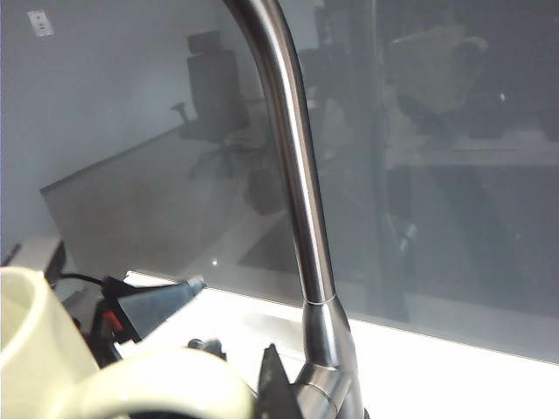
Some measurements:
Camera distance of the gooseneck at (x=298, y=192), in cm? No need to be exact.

It's 26 cm away.

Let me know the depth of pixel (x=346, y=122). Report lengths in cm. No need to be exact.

Somewhere near 30 cm.

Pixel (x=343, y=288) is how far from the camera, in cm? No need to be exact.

38 cm, roughly.

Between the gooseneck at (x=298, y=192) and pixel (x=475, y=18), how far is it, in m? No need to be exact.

It comes to 0.15 m.

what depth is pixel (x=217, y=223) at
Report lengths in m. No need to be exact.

Around 0.42 m.

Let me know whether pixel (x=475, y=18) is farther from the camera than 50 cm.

nope

